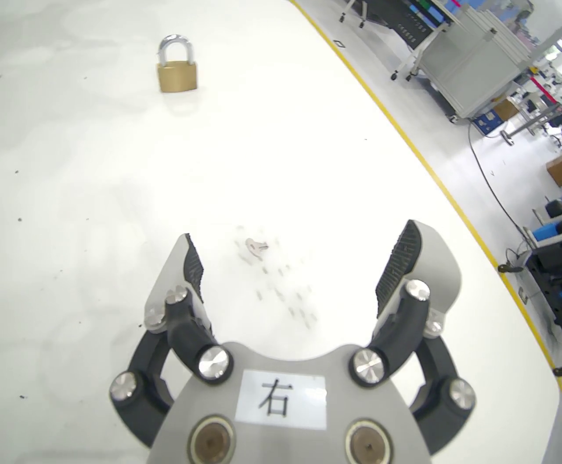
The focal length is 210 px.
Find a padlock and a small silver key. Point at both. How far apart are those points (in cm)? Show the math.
Padlock: at (176, 72), depth ~ 23.2 cm
Small silver key: at (255, 247), depth ~ 20.5 cm
Gap in the image plane ~ 22.0 cm
Depth gap = 23.2 - 20.5 = 2.7 cm
Straight-line distance = sqrt(gap in the image plane**2 + depth gap**2) = sqrt(22.0**2 + 2.7**2) = 22.2 cm
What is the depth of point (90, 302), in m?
0.148
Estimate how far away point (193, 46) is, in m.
0.291
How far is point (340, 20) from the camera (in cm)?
248.6
